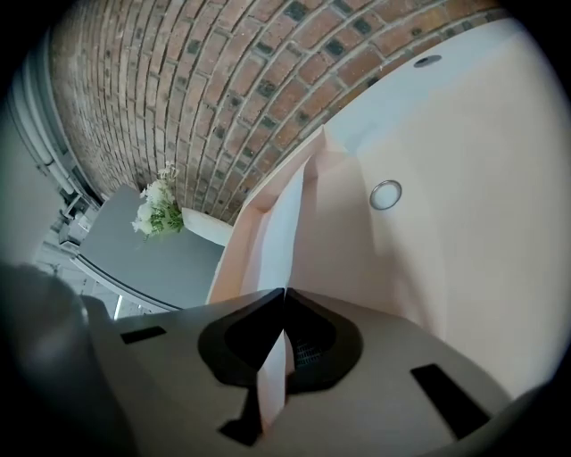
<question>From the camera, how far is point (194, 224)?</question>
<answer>35.5 centimeters or so.</answer>
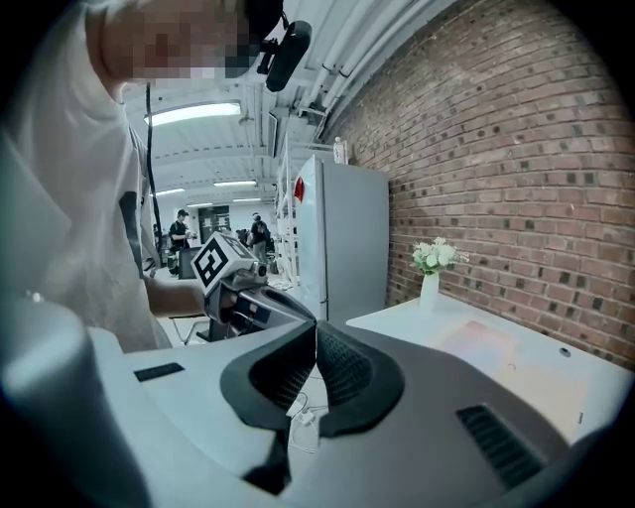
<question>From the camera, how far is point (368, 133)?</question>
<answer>112.9 centimeters or so.</answer>
